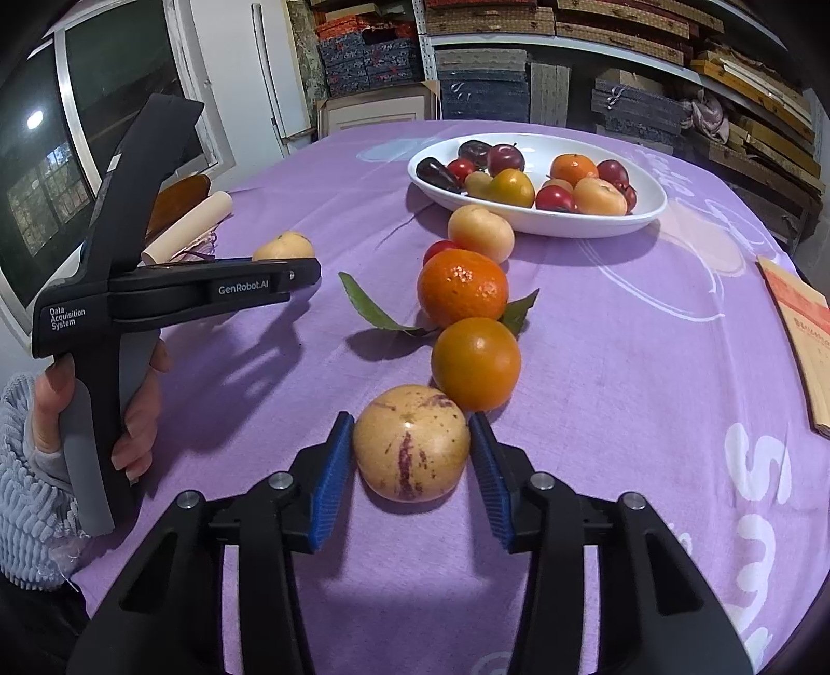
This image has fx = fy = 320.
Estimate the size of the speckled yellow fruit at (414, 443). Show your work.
Actual size ~ 4.2 cm
Opposite edges: (353, 443), (469, 443)
Size in the image = 469 - 353 = 116 px
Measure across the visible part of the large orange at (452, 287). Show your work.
Actual size ~ 4.5 cm
Opposite edges: (418, 293), (506, 278)
Size in the image = sqrt((506 - 418)**2 + (293 - 278)**2) = 89 px
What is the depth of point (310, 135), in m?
1.380
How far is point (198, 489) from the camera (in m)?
0.126
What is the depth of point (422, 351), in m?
0.166
